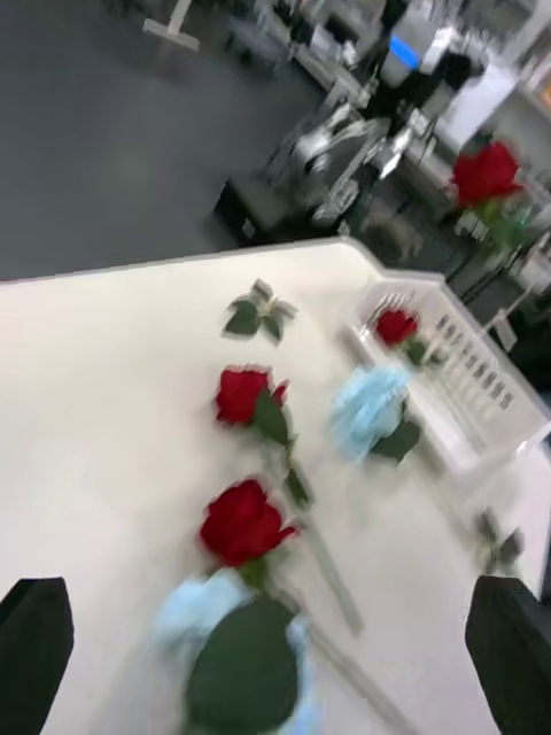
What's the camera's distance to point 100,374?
48.5 cm

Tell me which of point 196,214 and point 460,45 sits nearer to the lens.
point 460,45

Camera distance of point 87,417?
44.7 cm

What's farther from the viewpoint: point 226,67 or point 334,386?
point 226,67

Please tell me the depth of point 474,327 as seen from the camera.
90.5 cm

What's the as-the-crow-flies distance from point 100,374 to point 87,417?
5.6 cm

